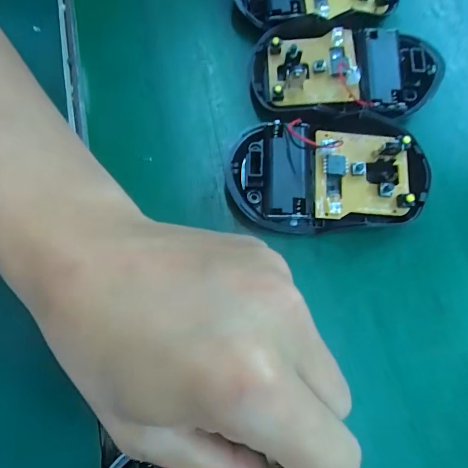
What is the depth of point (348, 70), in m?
0.173
